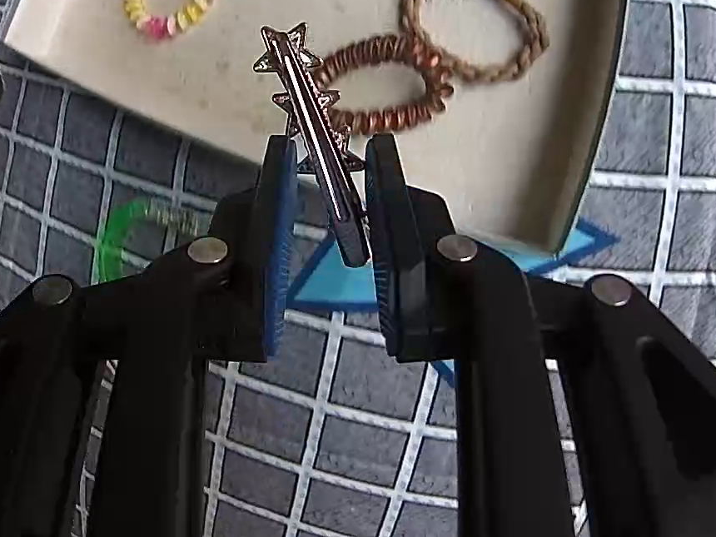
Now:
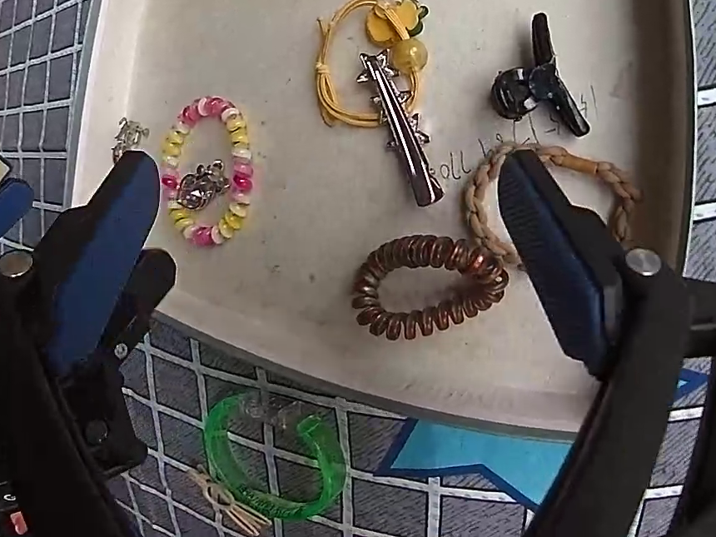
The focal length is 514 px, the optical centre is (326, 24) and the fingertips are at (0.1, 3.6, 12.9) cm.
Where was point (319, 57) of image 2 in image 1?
out of view
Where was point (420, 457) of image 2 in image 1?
[328, 288]
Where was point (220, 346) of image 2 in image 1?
[155, 127]
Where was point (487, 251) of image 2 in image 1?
[436, 54]
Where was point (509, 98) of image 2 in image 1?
out of view
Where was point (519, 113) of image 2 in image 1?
out of view
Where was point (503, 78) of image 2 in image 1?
out of view
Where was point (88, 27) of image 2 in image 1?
out of view
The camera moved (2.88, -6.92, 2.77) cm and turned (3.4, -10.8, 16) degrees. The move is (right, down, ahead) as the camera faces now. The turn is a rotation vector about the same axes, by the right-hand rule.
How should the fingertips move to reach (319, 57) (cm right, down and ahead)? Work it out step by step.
Match in image 1: out of view, so can't triangulate
Estimated depth ≈ 21.5 cm
Right of the camera = (x - centre x) * depth / focal length = (319 - 326) * 21.5 / 514 = -0.3 cm
Down from the camera = (y - centre y) * depth / focal length = (57 - 24) * 21.5 / 514 = 1.4 cm
From the fingertips = (right, down, depth) - fingertips = (-0.3, 1.4, 21.5) - (0.1, 3.6, 12.9) = (-0.4, -2.2, 8.6) cm
Would the fingertips close on that exact spot? no
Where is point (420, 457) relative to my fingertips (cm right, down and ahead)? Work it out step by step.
Match in image 1: (328, 288)
Lens distortion: too large to triangulate
Estimated depth ≈ 15.3 cm
Right of the camera ≈ 3.9 cm
Down from the camera ≈ 17.9 cm
From the fingertips = (right, down, depth) - fingertips = (3.9, 17.9, 15.3) - (0.1, 3.6, 12.9) = (3.8, 14.3, 2.4) cm
Would the fingertips close on that exact spot? no
